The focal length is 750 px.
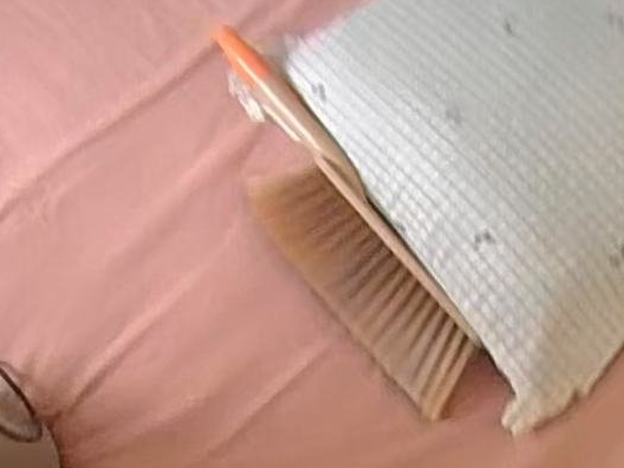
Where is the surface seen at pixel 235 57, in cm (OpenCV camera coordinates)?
(-8.0, -18.6, 78.6)

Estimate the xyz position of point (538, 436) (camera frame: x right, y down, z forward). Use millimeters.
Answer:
(205, 183, 677)

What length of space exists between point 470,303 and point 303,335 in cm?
16.6

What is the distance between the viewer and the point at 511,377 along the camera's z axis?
2.207 ft

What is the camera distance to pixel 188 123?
0.815m

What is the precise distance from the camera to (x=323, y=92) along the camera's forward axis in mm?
749

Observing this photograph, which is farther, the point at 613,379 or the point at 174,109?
the point at 174,109

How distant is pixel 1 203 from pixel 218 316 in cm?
25.0

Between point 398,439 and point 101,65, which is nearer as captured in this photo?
point 398,439

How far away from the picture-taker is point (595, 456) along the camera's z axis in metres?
0.676

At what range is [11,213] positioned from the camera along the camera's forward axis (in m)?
0.758

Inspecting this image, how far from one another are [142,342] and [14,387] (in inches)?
4.83

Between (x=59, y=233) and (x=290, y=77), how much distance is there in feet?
0.926

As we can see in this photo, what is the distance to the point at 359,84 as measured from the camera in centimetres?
72.4

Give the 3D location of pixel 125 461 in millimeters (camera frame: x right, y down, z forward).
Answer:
(-173, 212, 708)

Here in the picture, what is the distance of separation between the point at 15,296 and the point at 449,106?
1.519ft

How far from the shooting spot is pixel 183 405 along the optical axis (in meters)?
0.726

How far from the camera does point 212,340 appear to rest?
0.745 m

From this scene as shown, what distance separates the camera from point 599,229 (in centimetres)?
66.6

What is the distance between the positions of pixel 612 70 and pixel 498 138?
0.459 feet
